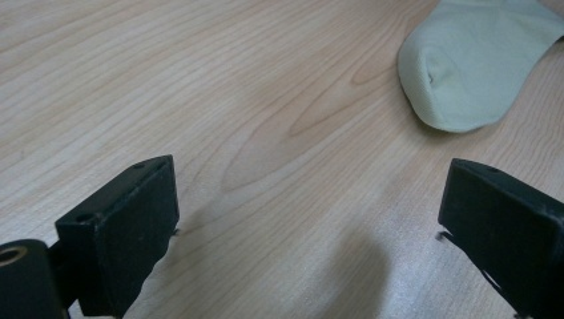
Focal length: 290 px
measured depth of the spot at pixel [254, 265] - 101 mm
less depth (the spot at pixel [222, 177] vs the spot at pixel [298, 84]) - The spot at pixel [222, 177]
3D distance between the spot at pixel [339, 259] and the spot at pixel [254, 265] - 31 mm
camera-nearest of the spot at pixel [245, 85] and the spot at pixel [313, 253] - The spot at pixel [313, 253]
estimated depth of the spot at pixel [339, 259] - 106 mm
